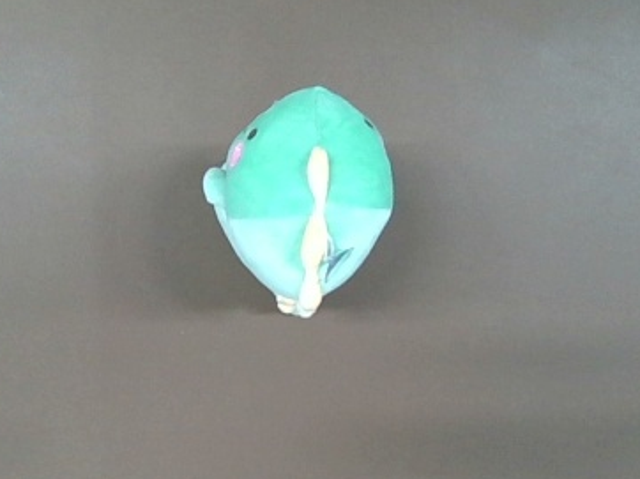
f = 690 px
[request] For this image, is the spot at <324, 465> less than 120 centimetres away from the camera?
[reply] Yes
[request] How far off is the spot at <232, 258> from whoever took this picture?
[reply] 56.9 centimetres or so.
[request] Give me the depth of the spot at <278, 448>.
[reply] Estimated at 58.5 centimetres.
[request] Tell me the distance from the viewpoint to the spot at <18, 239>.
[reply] Close to 55.0 centimetres.
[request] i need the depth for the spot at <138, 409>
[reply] 57.0 centimetres, roughly.
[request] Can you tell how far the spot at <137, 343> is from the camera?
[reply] Approximately 56.6 centimetres.
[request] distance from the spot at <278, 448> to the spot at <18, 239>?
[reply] Looks like 28.6 centimetres.
